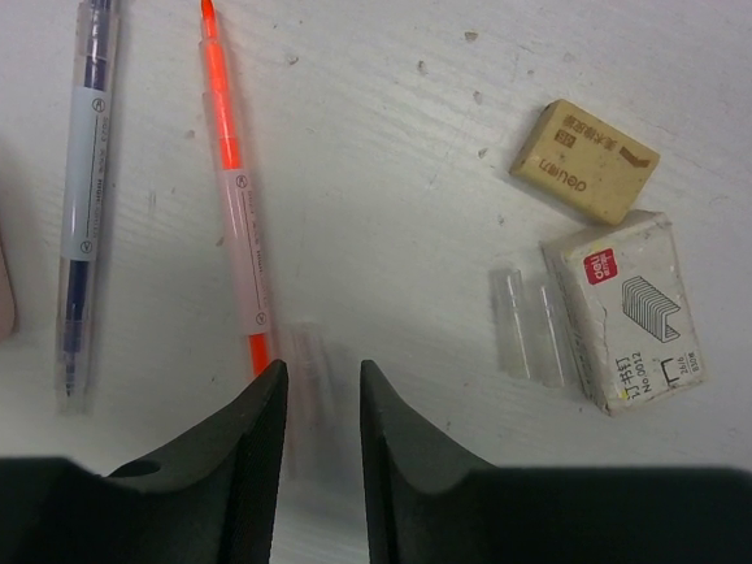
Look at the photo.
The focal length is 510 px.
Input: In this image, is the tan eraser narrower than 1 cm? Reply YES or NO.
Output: NO.
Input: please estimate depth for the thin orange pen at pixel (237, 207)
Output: 14.6 cm.
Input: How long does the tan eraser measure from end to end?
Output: 3.4 cm.
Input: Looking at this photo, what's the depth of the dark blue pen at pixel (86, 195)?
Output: 14.4 cm.
